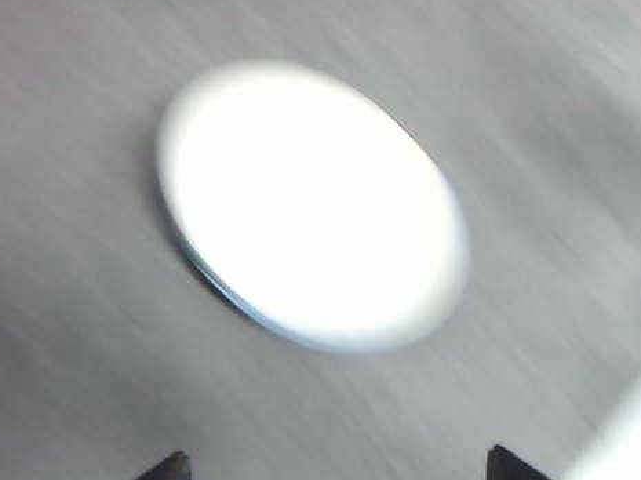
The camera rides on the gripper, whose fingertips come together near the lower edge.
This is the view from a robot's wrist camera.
After a 0.7 metres push forward along its pointing axis, is the end effector still shy of the white plate at 310,207? Yes or no?
no

How far does the white plate at 310,207 sit to either side of the jaws, in meters?
left by 0.022 metres

